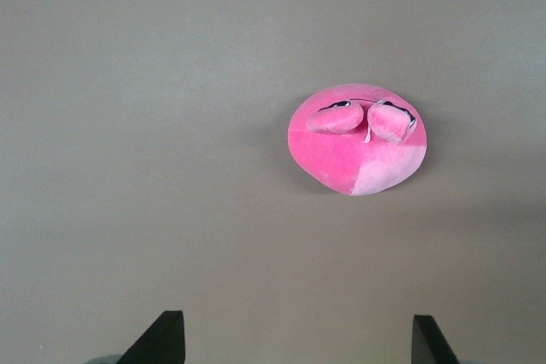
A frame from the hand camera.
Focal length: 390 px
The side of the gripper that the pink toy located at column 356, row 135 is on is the right.
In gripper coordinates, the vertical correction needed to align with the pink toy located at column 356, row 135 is 0.101 metres up.
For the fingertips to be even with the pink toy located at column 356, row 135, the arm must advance 0.273 metres.
